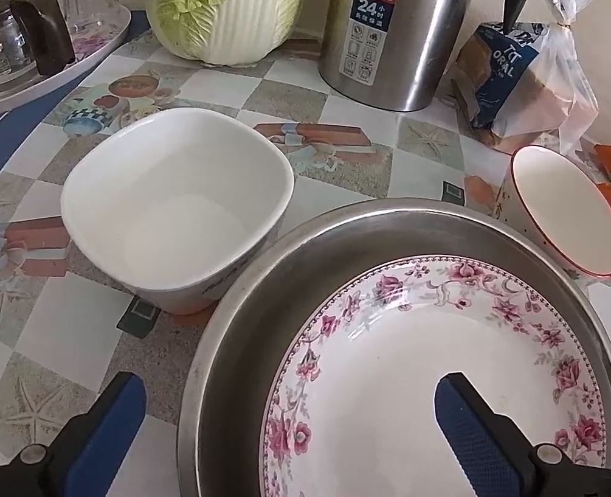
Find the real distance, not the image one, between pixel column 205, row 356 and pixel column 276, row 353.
1.1 inches
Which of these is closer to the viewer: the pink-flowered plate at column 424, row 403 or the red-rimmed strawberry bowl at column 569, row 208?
the pink-flowered plate
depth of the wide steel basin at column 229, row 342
5.3 inches
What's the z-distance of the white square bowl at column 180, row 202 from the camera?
9.4 inches
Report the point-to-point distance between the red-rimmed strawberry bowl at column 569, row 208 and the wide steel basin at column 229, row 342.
11.3 inches
